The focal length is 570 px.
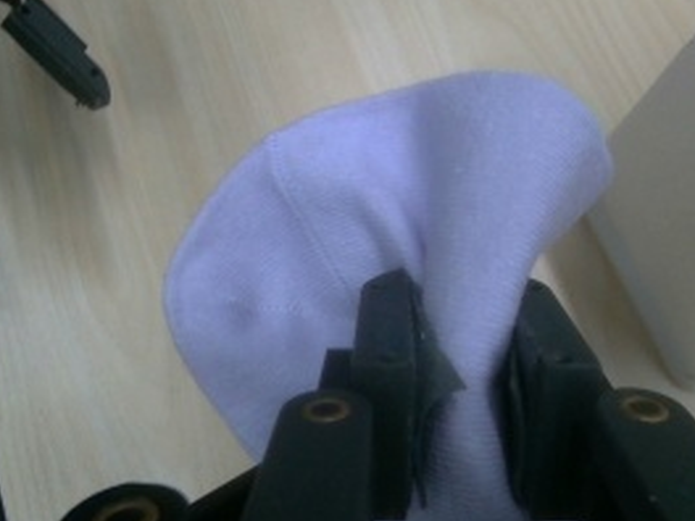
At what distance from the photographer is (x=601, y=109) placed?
25.6cm

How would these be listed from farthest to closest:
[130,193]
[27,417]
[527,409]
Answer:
[130,193] → [27,417] → [527,409]

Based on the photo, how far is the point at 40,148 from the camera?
259mm

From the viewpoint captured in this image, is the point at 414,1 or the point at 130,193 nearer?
the point at 130,193

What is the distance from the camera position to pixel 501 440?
8.1 centimetres

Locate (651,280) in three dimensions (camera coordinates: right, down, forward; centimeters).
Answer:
(12.0, 0.8, 21.6)

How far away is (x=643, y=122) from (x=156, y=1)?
22.1 centimetres

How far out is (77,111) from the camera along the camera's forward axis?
0.862 feet

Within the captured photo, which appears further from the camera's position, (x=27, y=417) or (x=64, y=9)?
(x=64, y=9)

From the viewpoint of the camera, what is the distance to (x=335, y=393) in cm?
7.1

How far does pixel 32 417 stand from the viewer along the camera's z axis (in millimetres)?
230

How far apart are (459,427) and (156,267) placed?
0.620ft

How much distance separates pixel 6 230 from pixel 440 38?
207 millimetres

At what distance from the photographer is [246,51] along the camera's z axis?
0.880 ft

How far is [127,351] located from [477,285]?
0.186 metres

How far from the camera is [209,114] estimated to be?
26.1 cm

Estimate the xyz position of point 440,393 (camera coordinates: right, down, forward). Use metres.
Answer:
(0.014, 0.019, 0.082)

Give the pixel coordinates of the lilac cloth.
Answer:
(367, 251)
